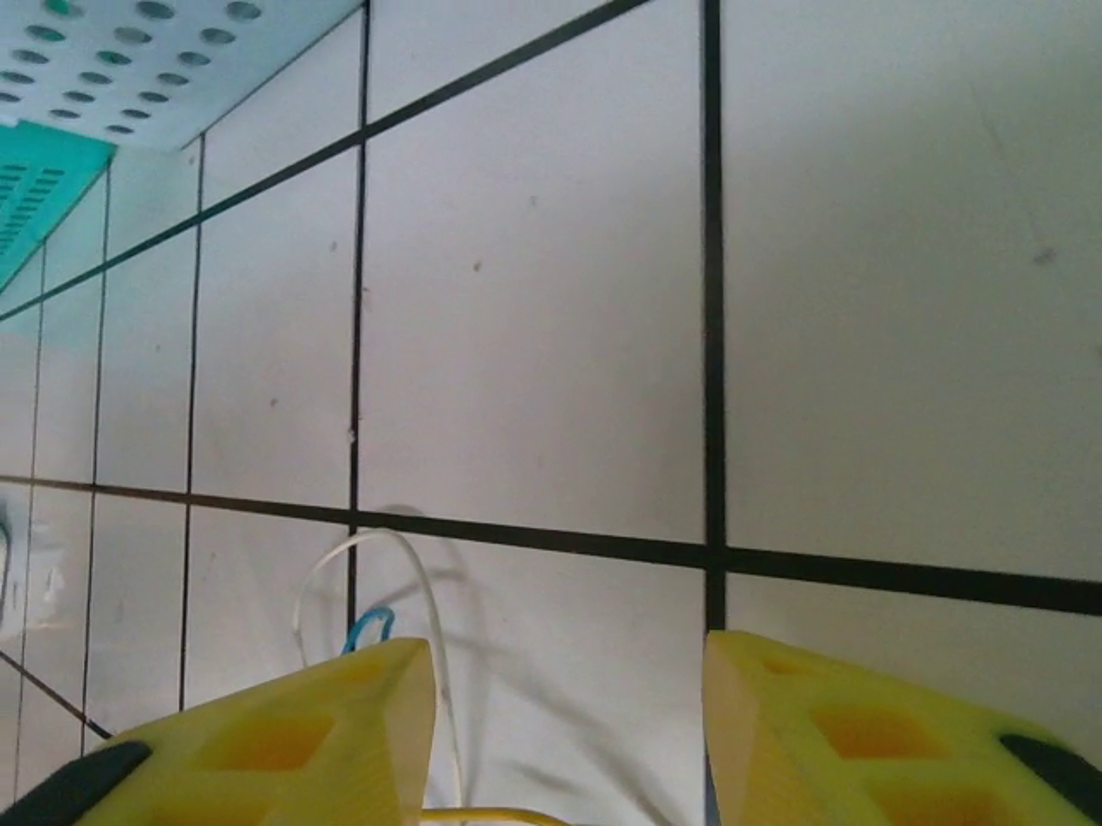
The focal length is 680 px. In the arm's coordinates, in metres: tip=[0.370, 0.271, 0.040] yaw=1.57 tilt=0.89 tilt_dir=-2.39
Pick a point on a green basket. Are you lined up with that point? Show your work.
Green basket: at (47, 164)
Going straight down, the gripper lands at: (669, 641)
Gap right in the image ≈ -0.273 m
Gap up in the image ≈ 0.172 m
Image right, in the arm's axes = (cos(yaw), sin(yaw)) = (cos(1.57), sin(1.57)) = (0.001, 1.000)
Image up, in the arm's axes = (-sin(yaw), cos(yaw)) = (-1.000, 0.001)
Move = gap right · image right + gap up · image up = -0.273 · (0.001, 1.000) + 0.172 · (-1.000, 0.001) = (-0.172, -0.273) m
Target = tip + move = (0.370, 0.271) + (-0.172, -0.273) = (0.198, -0.002) m
Distance to move = √((-0.172)² + (-0.273)²) = 0.323 m
Lined up (within 0.02 m)? 0.323 ≥ 0.02, so no
